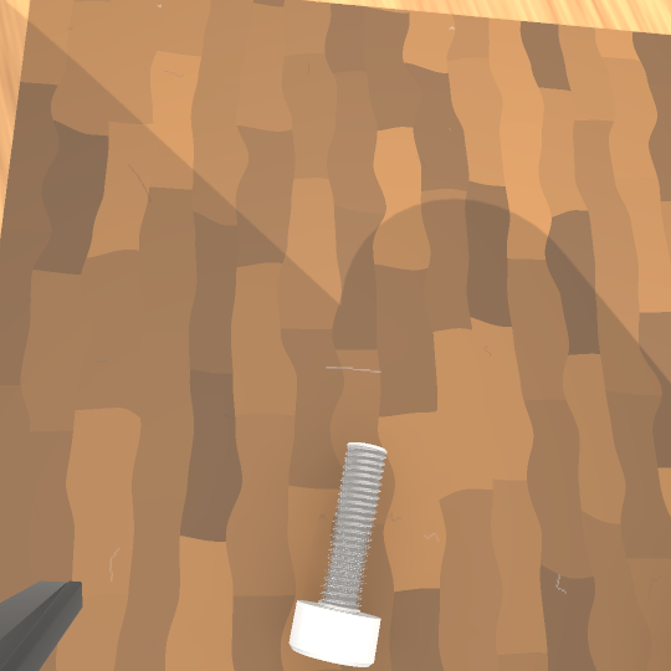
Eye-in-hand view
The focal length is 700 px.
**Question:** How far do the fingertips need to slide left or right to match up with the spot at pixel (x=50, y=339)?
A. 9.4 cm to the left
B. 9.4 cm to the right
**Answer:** A

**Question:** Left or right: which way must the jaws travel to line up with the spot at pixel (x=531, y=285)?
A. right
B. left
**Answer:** A

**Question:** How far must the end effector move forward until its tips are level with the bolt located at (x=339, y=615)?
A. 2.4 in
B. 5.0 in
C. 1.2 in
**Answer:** A

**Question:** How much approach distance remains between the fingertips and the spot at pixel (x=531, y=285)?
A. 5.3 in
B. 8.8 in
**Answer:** A

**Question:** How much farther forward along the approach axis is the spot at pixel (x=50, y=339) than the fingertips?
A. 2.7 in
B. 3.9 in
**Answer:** B

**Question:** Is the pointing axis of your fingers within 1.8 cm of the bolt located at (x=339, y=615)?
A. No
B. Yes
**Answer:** A

